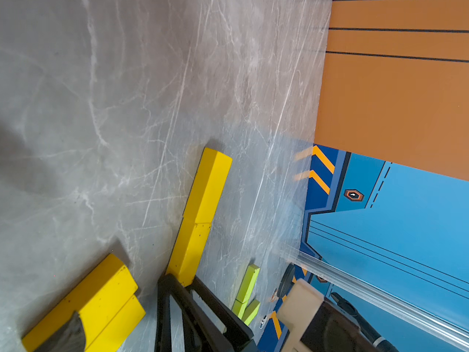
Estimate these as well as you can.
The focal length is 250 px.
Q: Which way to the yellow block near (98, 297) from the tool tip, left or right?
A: Left
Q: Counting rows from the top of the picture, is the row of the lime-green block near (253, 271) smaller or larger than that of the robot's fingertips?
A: Smaller
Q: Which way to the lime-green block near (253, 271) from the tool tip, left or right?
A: Right
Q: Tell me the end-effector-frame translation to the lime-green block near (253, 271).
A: Right by 8 cm, then down by 23 cm, then forward by 26 cm
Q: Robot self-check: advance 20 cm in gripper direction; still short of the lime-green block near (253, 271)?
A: Yes
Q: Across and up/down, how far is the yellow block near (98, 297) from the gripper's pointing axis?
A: Left by 6 cm, then down by 3 cm
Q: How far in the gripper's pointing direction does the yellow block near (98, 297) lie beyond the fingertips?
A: 4 cm
